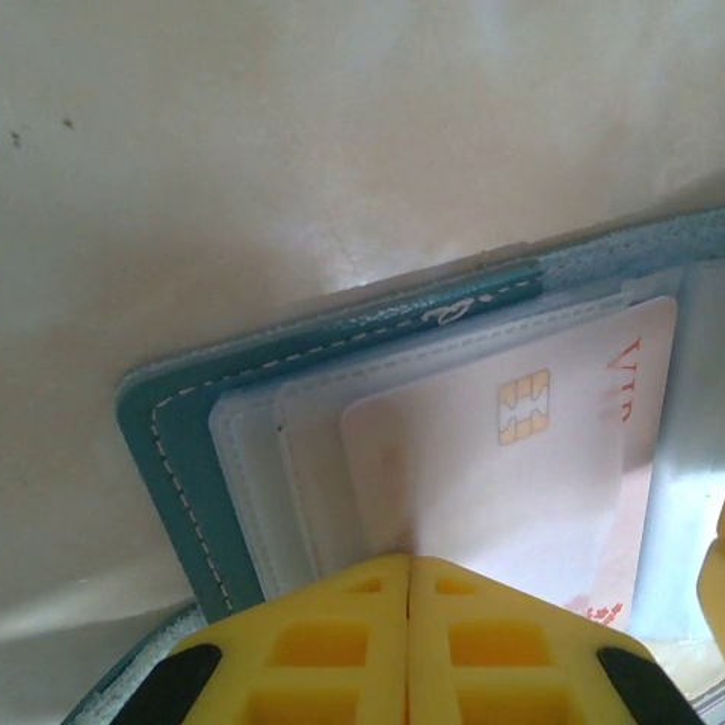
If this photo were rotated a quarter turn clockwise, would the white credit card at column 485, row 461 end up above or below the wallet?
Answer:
below
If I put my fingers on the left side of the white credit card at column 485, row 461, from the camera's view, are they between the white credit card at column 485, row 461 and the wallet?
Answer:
yes
